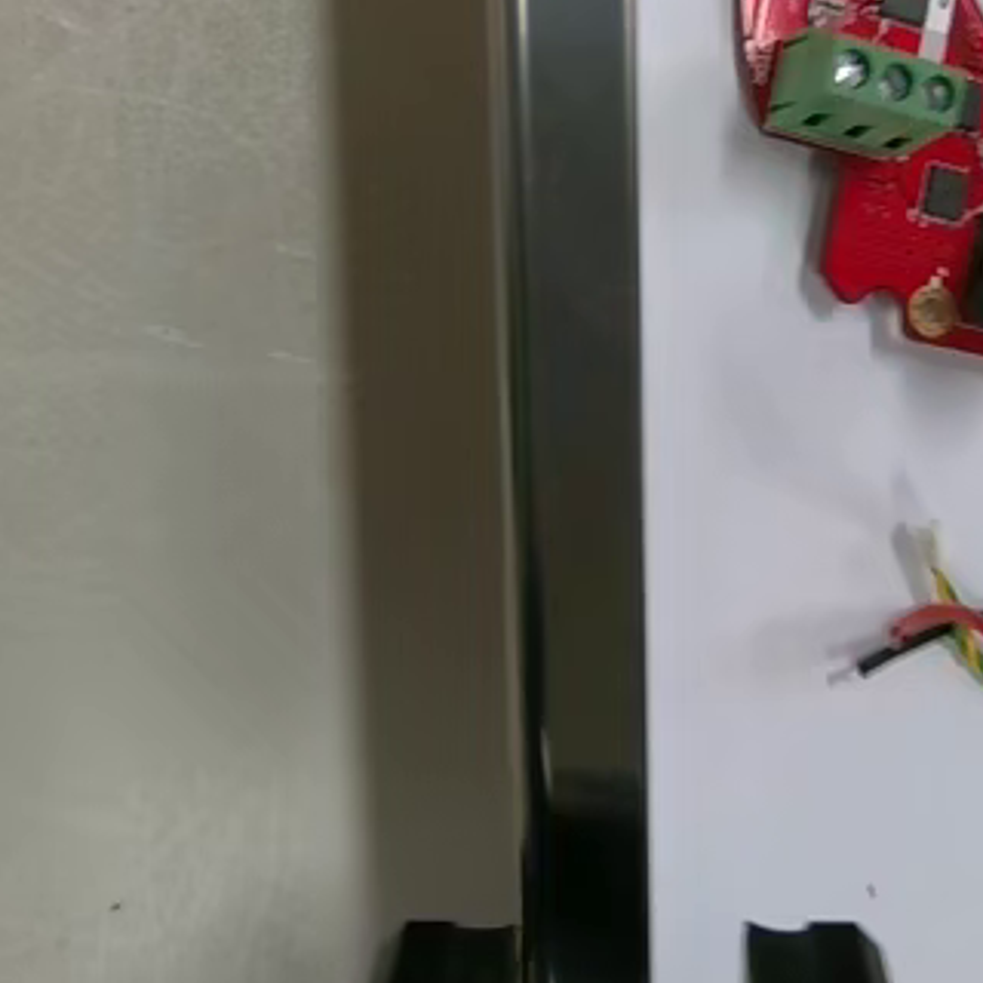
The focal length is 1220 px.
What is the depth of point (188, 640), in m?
0.114
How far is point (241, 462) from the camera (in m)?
0.115
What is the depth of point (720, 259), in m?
0.137
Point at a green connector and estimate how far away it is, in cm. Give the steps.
Position in the image: (821, 87)
Endpoints: (774, 74), (961, 127)
Apparent span = √((961 - 774)² + (127 - 74)²) = 194 px
True span ≈ 2.1 cm
Distance = focal length × true span / apparent span = 1220 × 2.1 / 194 = 13.2 cm
